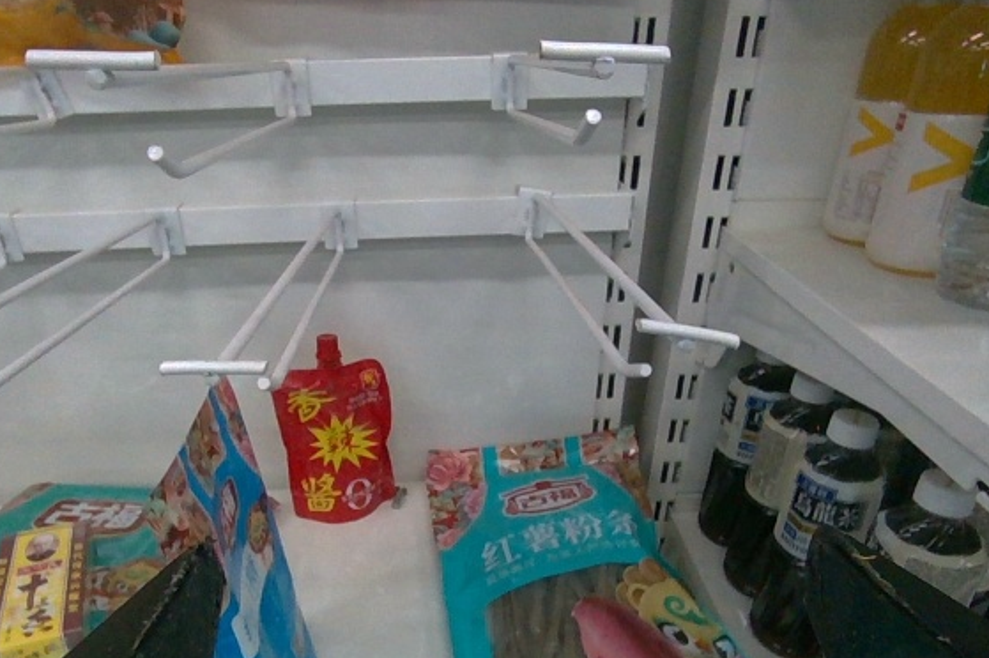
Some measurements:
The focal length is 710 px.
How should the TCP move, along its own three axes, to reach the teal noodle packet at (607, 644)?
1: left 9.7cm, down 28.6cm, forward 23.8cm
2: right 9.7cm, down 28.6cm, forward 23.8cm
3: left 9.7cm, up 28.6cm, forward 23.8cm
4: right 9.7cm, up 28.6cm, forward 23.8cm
2

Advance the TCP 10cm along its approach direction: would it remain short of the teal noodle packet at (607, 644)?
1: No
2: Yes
2

